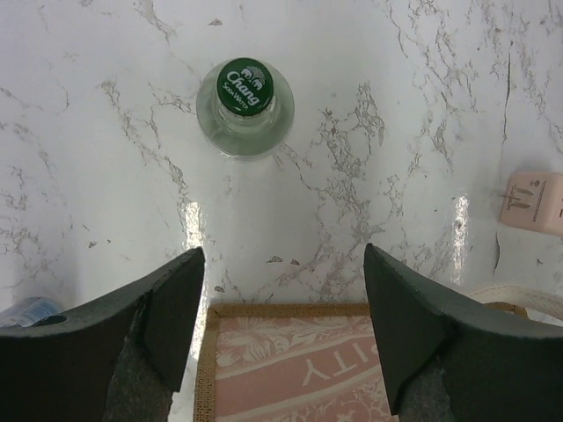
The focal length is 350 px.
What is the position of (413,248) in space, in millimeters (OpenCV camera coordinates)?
(132, 38, 359)

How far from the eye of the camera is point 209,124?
20.1 cm

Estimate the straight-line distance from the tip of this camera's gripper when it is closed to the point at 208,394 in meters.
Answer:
0.12

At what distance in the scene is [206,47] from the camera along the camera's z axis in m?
0.31

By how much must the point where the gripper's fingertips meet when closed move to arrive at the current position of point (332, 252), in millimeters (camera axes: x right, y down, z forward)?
(48, 22, 200)

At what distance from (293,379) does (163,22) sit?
311mm

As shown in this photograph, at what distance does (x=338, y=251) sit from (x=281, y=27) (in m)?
0.22

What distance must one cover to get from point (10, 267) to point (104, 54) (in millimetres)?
213

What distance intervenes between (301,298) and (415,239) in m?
0.13

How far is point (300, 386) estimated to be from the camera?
7.92 inches

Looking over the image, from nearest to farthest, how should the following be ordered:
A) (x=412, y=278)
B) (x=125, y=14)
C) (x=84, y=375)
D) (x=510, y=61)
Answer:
(x=84, y=375), (x=412, y=278), (x=125, y=14), (x=510, y=61)

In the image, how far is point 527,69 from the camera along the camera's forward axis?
1.152 ft

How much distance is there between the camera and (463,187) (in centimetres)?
35.8

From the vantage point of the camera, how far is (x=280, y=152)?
33.2 cm

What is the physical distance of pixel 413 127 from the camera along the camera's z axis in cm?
34.4

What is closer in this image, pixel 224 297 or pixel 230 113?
pixel 230 113

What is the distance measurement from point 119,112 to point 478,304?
321 millimetres

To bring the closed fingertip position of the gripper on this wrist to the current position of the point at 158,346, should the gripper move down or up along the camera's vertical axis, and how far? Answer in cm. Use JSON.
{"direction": "down", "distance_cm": 1.9}

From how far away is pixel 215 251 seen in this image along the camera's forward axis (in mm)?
335

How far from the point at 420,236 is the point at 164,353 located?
312mm

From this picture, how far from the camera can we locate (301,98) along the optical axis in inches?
12.90

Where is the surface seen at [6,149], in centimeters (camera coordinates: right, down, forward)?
(-24.8, -5.6, 30.2)

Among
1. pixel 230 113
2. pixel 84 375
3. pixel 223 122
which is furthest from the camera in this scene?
pixel 223 122

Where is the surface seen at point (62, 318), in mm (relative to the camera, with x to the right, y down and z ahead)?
(-50, 24, 76)

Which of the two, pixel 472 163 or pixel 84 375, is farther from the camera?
pixel 472 163

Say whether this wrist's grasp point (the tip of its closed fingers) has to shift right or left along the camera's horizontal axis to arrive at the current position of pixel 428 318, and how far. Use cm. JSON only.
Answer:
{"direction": "right", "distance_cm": 3.5}

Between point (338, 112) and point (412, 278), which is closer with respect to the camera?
point (412, 278)
